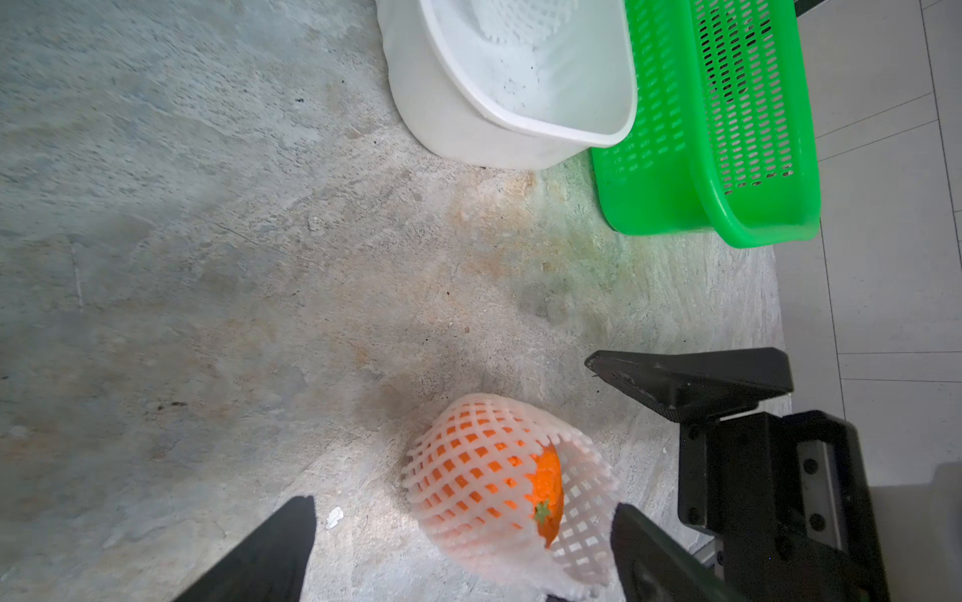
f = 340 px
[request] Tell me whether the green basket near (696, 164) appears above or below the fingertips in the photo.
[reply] above
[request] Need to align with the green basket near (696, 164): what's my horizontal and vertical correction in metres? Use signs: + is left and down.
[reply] (-0.137, -0.073)
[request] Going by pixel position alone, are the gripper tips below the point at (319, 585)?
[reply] no
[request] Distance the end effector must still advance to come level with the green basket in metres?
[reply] 0.154
